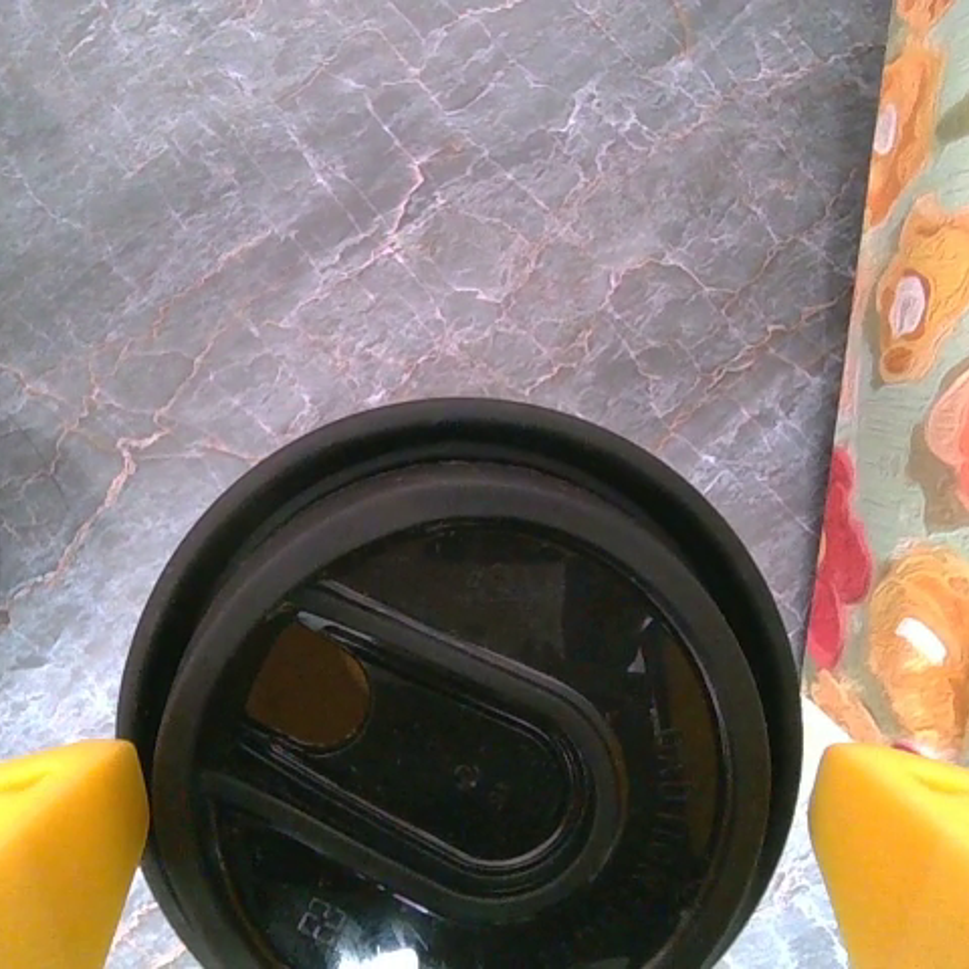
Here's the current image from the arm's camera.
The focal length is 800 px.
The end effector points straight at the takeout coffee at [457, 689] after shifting 0.2 cm left and 0.7 cm up.
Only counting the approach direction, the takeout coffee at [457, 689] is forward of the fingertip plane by 0.7 cm.
